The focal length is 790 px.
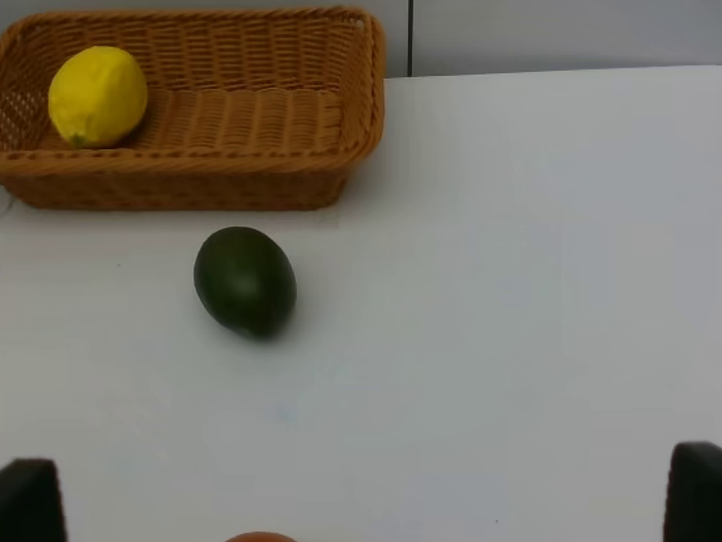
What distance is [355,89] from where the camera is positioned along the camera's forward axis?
2.097 feet

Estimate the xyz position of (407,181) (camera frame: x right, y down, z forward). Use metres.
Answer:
(0.035, -0.068, 0.604)

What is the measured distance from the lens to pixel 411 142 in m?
0.642

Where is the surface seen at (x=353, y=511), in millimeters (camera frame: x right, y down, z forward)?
(-4, 126, 412)

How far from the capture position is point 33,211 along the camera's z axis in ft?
1.941

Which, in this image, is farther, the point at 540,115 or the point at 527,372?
the point at 540,115

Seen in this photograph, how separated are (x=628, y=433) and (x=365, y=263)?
7.85 inches

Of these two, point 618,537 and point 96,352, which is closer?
point 618,537

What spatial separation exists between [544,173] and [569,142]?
4.8cm

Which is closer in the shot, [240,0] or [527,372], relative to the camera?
[527,372]

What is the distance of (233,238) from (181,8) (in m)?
0.340

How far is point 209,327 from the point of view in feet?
1.647

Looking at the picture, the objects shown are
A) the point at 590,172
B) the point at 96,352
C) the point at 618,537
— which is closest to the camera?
the point at 618,537

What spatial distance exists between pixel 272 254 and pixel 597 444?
214 millimetres

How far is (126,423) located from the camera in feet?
1.488

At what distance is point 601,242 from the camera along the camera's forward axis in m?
0.550

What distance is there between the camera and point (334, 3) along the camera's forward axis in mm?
715

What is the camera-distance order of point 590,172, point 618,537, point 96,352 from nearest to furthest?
1. point 618,537
2. point 96,352
3. point 590,172

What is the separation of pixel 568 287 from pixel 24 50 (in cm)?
48.6

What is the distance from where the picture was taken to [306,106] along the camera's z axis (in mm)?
690

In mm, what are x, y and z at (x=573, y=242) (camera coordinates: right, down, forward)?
(146, -19, 551)

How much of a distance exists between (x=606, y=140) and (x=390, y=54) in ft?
0.741

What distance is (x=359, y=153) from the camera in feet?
1.725
